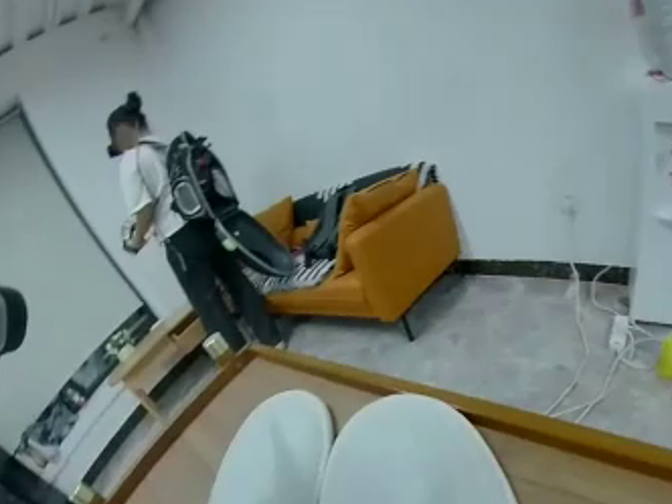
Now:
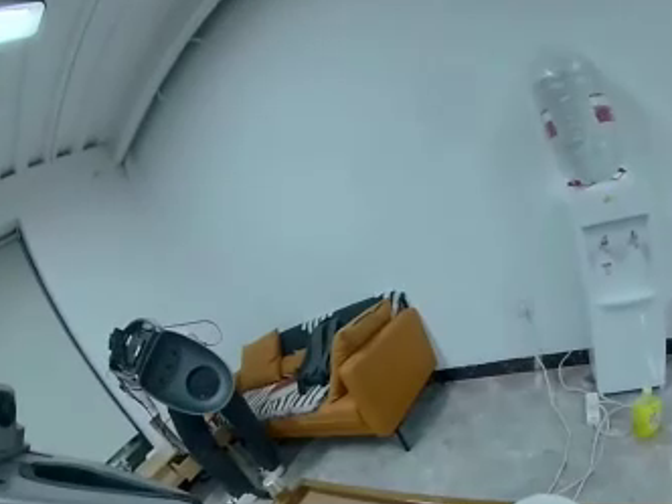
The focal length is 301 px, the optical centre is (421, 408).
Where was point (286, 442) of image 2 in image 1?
[283, 317]
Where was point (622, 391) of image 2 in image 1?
[656, 323]
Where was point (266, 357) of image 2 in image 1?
[277, 226]
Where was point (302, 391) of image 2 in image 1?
[308, 264]
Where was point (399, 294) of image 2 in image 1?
[429, 166]
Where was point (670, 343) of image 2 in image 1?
out of view
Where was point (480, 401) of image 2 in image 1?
[500, 301]
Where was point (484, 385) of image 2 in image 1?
[508, 285]
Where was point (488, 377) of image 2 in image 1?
[515, 277]
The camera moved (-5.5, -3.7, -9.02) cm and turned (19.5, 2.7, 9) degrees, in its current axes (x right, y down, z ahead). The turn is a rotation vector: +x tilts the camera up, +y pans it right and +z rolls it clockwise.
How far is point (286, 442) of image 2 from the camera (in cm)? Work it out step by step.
Match in image 1: (283, 317)
Lens distortion: too large to triangulate
Depth by eye ≈ 218.8 cm
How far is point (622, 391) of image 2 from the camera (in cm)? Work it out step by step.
Match in image 1: (656, 323)
Lens distortion: too large to triangulate
Depth by eye ≈ 121.8 cm
